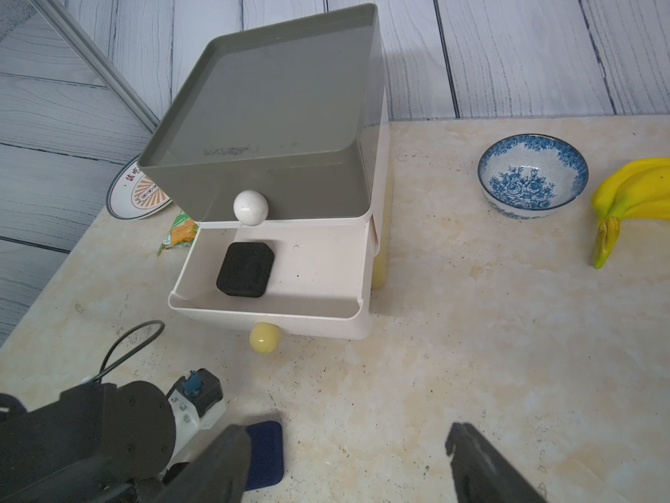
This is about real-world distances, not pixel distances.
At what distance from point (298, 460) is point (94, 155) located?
742 millimetres

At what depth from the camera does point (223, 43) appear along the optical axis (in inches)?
13.44

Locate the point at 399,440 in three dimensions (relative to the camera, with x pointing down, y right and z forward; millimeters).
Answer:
(187, 69, 284)

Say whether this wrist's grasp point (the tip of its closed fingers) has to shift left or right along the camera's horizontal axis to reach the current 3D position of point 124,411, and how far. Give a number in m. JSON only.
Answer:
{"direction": "left", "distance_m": 0.127}

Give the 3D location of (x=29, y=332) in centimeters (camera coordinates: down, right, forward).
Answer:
(13.0, -52.3, 50.4)

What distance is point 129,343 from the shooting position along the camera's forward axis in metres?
0.438

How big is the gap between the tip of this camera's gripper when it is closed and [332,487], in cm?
25.6

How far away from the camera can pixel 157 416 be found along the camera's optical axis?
18.4 centimetres

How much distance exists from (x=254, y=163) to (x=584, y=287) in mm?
375

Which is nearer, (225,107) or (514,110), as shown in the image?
(225,107)

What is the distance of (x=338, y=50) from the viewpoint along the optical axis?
279 millimetres

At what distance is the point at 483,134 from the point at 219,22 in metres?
0.493

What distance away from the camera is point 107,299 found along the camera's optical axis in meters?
0.494

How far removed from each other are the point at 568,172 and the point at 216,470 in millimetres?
443

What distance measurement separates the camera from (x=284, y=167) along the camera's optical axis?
0.232 metres

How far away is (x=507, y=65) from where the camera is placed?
0.429 meters

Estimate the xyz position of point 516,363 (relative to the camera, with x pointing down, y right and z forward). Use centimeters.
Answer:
(11.3, 19.8, 28.9)

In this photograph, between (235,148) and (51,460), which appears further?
(235,148)

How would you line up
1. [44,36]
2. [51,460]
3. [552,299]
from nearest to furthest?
[51,460] < [552,299] < [44,36]

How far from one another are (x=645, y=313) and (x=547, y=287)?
0.301ft

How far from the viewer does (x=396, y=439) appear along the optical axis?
0.937 ft

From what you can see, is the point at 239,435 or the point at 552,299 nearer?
the point at 239,435

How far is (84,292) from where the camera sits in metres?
0.517

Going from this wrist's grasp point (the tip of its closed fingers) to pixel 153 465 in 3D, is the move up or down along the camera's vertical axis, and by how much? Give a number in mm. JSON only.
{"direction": "down", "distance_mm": 66}

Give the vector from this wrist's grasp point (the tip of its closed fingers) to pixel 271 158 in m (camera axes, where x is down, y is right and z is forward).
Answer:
(-0.123, -0.055, 0.135)

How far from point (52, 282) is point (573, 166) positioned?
0.863 m

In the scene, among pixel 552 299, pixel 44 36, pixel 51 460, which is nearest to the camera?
pixel 51 460
